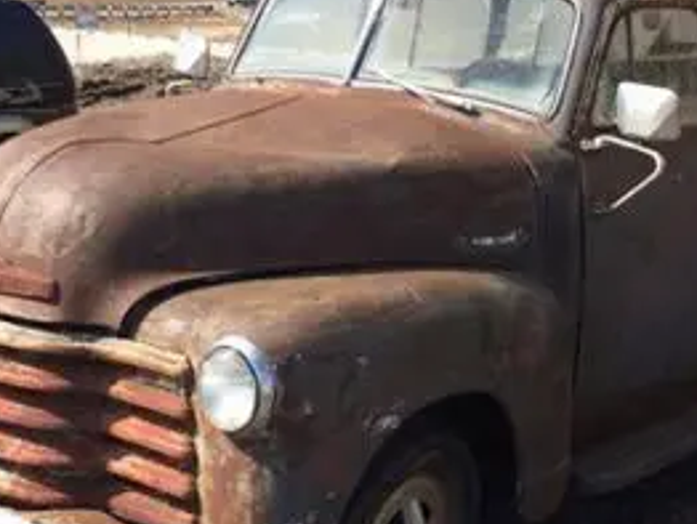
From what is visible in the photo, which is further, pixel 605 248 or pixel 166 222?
pixel 605 248

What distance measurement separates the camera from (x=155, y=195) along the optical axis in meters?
3.67

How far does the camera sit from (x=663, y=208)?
4.76 meters

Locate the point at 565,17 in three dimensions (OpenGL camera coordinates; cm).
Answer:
(71, 80, -457)

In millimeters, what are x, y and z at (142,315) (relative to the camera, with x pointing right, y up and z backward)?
(-517, -133, -3551)

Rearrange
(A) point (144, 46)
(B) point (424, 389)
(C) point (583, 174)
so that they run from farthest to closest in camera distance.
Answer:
(A) point (144, 46) → (C) point (583, 174) → (B) point (424, 389)

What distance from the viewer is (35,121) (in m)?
9.00

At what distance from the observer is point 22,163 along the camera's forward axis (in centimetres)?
383

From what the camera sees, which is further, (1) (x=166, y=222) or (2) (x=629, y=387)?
(2) (x=629, y=387)

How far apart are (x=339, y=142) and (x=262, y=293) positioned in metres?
0.77

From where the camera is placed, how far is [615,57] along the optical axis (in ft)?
15.2

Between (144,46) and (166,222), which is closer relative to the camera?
(166,222)

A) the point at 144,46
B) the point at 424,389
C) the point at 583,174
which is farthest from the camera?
the point at 144,46

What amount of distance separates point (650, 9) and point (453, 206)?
1209 mm

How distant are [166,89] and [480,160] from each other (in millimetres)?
2196

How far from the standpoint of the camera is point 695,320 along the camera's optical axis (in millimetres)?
5022

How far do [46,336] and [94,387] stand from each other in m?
0.18

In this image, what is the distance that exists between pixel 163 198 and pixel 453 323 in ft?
2.72

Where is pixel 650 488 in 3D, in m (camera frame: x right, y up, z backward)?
(1.14, -0.85, -5.32)

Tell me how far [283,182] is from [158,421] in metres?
0.79

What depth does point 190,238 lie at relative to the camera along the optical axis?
12.1ft

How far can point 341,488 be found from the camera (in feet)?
11.4

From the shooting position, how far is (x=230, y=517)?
3.37 metres
